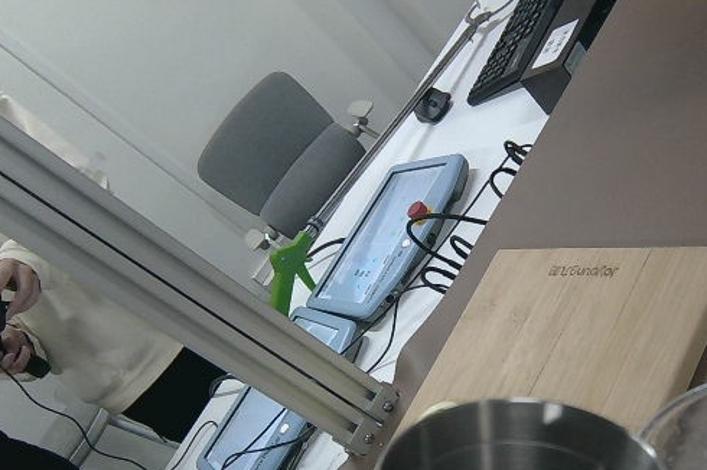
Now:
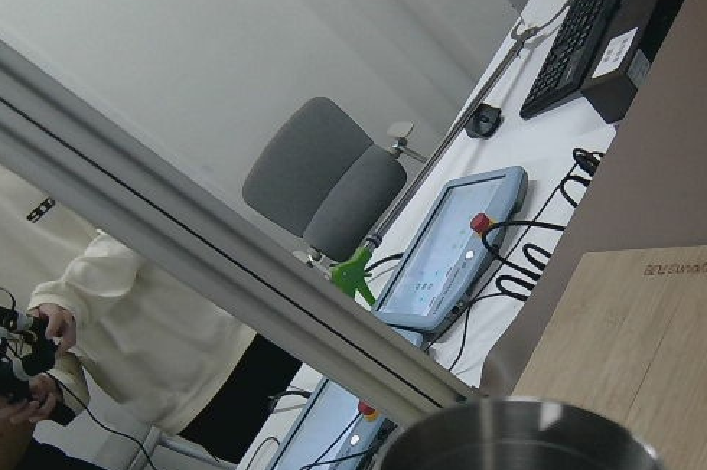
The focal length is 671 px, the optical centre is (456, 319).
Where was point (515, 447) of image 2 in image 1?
moved
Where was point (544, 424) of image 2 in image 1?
moved
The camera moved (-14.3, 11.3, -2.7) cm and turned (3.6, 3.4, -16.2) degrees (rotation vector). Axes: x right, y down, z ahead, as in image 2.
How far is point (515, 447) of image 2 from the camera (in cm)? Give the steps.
Match in image 1: it moved, so can't triangulate
Depth by eye ≈ 18.0 cm
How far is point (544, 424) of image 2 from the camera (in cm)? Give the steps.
Match in image 1: it moved, so can't triangulate
Depth by eye ≈ 17.8 cm
